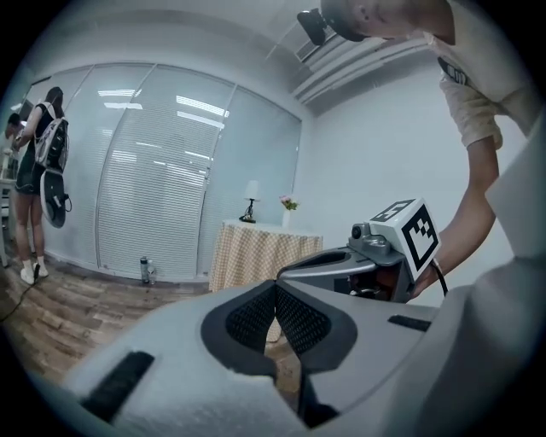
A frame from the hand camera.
Between the spot at column 220, row 210 and the spot at column 304, row 106, the lens is nearest to the spot at column 220, row 210.
From the lens, the spot at column 225, row 170 is about 125 cm away.
Seen from the camera, of the spot at column 353, row 165 and the spot at column 387, row 176 the further one is the spot at column 353, row 165.
The distance between the lens and the spot at column 179, row 222 is 106 cm.
In this image, the depth of the spot at column 331, row 163 is roughly 153 cm.
From the spot at column 179, row 222 to the spot at column 225, row 170 it is 69 cm.
The vector from the spot at column 304, row 106 to the spot at column 387, row 176 has a length of 174 cm.
